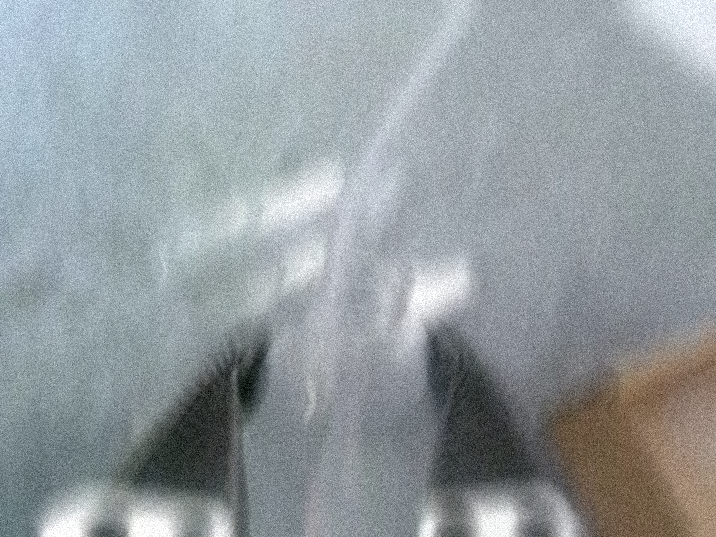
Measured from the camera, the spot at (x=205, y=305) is 22 cm away.
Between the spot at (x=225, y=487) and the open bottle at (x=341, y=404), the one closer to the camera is the spot at (x=225, y=487).
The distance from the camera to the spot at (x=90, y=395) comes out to 20 cm.
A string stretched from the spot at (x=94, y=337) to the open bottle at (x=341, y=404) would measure 13 cm.
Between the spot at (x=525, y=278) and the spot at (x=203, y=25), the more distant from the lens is the spot at (x=203, y=25).
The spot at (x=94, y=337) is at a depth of 21 cm.
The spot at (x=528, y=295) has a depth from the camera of 25 cm.
